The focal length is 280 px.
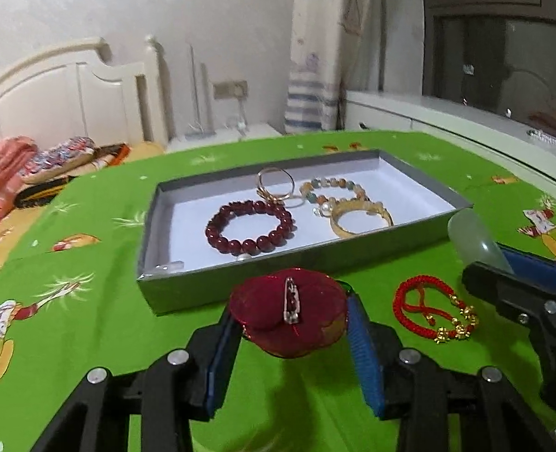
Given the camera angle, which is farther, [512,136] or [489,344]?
[512,136]

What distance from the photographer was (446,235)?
0.756ft

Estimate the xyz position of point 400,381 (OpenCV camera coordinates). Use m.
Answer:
(0.035, 0.045, 0.068)

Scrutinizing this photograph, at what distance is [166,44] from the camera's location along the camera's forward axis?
44.31 inches

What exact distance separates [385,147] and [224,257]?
38.5 centimetres

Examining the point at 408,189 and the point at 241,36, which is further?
the point at 241,36

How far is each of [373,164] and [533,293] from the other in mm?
310

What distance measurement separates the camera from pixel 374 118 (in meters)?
0.83

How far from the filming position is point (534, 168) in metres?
0.34

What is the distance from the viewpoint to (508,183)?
343mm

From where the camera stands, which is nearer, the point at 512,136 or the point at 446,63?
the point at 512,136

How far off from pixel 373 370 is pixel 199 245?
7.86 inches

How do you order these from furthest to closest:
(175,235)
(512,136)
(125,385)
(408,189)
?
(512,136), (408,189), (175,235), (125,385)

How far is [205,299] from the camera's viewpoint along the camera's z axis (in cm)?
18.5

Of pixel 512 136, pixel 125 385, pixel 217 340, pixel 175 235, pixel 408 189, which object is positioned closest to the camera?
pixel 125 385

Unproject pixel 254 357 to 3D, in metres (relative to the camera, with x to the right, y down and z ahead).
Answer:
(-0.014, 0.075, 0.152)

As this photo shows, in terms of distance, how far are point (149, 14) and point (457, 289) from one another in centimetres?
158.4

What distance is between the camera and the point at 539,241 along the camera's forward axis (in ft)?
0.70

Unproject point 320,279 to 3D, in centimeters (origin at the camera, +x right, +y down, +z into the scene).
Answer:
(1.9, 2.3, 12.3)

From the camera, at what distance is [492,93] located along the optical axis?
0.76 metres

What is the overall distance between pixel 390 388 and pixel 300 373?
0.09 meters

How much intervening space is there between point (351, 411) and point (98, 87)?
157.4 cm

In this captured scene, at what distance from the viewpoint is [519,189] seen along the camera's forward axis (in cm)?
32.5
